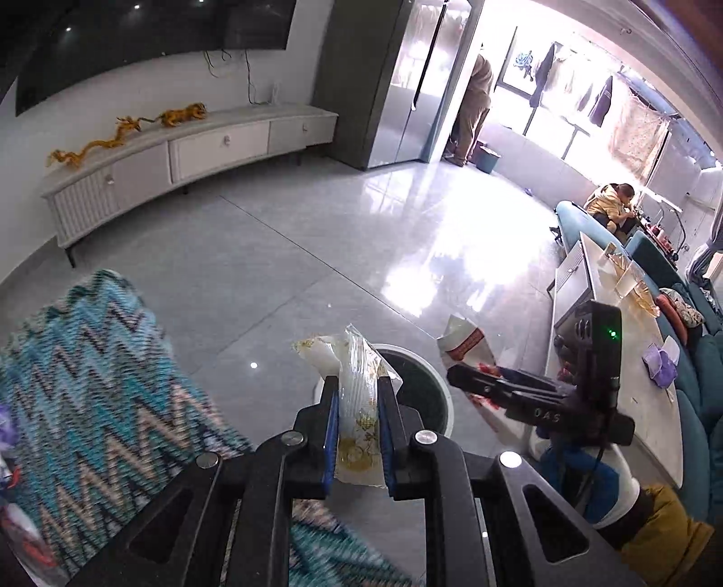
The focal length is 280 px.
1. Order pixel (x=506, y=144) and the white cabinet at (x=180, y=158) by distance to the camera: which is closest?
white cabinet at (x=180, y=158)
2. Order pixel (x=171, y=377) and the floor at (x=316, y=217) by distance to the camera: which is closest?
pixel (x=171, y=377)
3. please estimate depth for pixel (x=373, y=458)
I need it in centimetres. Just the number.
10.5
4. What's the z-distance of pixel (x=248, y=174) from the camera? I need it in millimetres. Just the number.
1403
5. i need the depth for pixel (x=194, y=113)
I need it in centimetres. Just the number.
90.9
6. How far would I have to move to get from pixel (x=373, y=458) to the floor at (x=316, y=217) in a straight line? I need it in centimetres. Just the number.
123.9
